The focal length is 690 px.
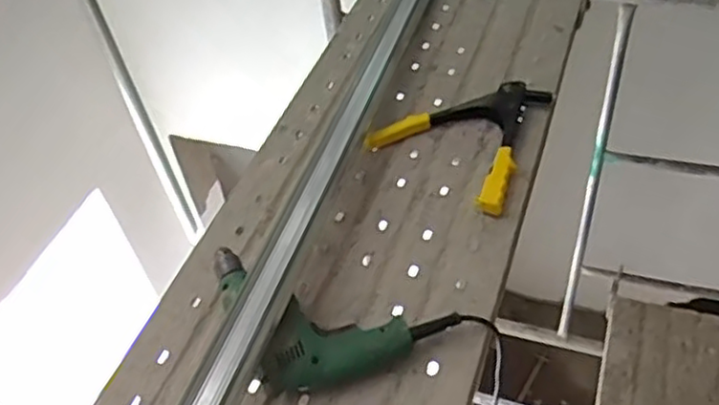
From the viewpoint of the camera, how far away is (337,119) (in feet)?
3.459

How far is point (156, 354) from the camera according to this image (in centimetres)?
80.6

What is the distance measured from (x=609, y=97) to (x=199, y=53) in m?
1.128

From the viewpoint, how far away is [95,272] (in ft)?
6.104

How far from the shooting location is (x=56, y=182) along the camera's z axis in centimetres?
180.8

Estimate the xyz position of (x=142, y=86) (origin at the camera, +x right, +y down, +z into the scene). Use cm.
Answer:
(-65.1, -34.9, 207.1)

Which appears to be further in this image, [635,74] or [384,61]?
[635,74]

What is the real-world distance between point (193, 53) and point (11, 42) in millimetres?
489

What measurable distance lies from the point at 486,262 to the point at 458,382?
6.93 inches

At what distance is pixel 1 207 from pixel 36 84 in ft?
1.063

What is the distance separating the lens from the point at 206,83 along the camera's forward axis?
2056mm

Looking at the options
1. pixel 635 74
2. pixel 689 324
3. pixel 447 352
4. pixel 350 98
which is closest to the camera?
pixel 447 352

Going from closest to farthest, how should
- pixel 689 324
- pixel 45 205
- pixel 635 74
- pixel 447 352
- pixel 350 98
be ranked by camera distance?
pixel 447 352
pixel 350 98
pixel 635 74
pixel 689 324
pixel 45 205

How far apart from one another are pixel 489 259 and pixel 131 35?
146.7 cm

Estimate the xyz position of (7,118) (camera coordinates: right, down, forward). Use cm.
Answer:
(-86.9, -20.6, 169.9)

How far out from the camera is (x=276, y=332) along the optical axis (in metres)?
0.765

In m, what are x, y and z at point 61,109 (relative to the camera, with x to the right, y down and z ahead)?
(-0.759, -0.237, 1.756)

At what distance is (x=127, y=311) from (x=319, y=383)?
1280 millimetres

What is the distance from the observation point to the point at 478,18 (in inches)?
47.11

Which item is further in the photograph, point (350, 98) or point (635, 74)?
point (635, 74)

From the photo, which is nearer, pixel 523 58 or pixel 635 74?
pixel 523 58

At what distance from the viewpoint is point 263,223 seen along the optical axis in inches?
36.64

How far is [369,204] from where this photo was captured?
37.01 inches
